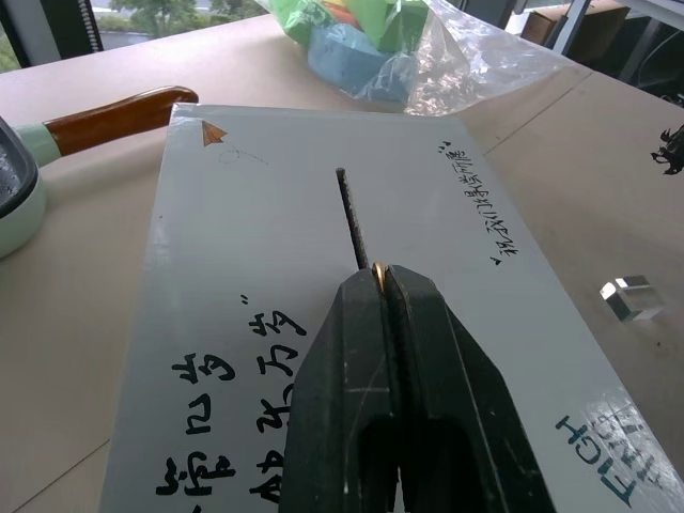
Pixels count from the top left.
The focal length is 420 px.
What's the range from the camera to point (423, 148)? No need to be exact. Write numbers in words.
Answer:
Six inches.
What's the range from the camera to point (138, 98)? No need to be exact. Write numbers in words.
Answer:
Thirteen inches.
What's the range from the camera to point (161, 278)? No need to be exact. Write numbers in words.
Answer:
Four inches.
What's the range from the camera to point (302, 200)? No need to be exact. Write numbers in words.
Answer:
Five inches.
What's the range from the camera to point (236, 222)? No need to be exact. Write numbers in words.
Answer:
Five inches.
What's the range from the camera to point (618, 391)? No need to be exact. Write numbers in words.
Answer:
Four inches.
